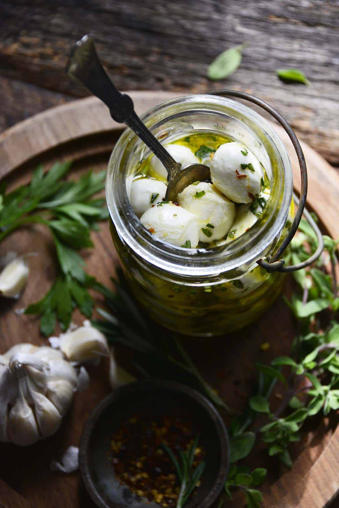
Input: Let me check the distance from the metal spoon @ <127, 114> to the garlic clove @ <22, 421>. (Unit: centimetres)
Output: 19.2 cm
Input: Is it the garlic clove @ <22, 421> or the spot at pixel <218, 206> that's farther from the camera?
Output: the garlic clove @ <22, 421>
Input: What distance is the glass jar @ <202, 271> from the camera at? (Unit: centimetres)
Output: 32.3 cm
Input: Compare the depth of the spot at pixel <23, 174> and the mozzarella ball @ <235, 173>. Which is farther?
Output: the spot at pixel <23, 174>
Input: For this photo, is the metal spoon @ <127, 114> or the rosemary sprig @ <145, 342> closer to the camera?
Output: the metal spoon
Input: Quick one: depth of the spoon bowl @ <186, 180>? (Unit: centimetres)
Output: 35.8 cm
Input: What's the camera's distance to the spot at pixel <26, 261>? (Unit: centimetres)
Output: 45.5 cm
